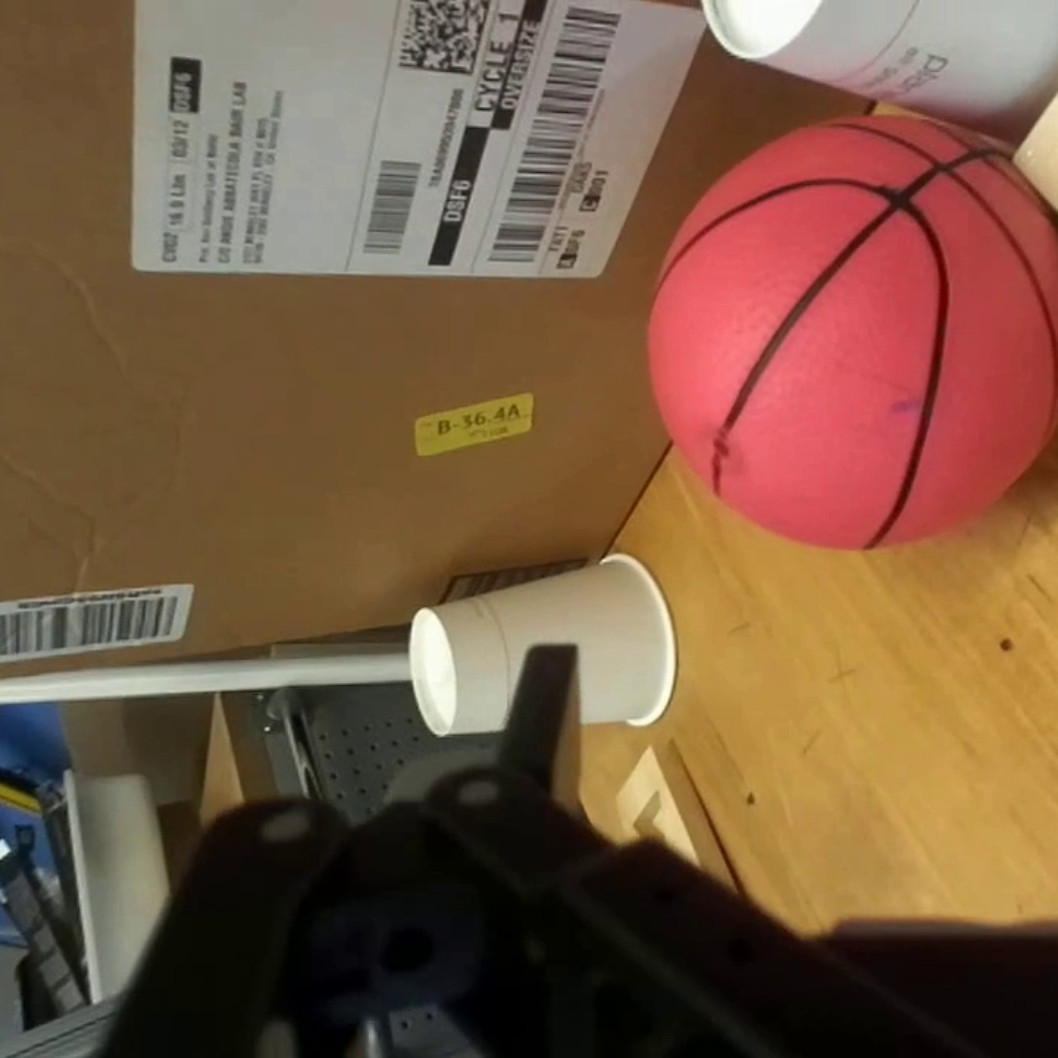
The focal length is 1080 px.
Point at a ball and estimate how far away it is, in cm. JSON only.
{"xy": [867, 337], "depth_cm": 25.5}
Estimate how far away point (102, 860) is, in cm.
137.8
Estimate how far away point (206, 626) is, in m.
0.481
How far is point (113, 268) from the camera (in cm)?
30.6
